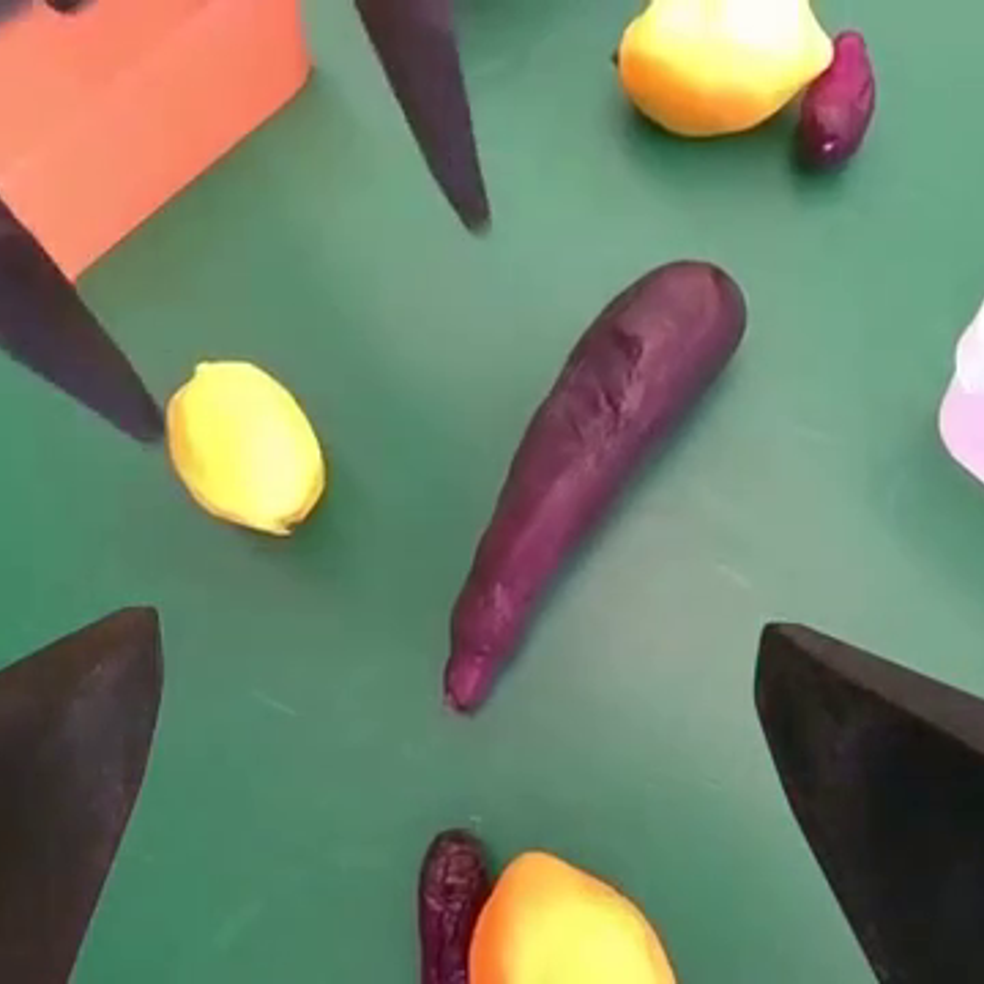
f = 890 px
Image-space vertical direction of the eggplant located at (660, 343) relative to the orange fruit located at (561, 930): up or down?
Up.
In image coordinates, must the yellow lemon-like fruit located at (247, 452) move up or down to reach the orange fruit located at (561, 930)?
Down.
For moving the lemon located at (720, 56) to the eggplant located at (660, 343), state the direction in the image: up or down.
Down.
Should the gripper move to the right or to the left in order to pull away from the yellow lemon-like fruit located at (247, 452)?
Right.
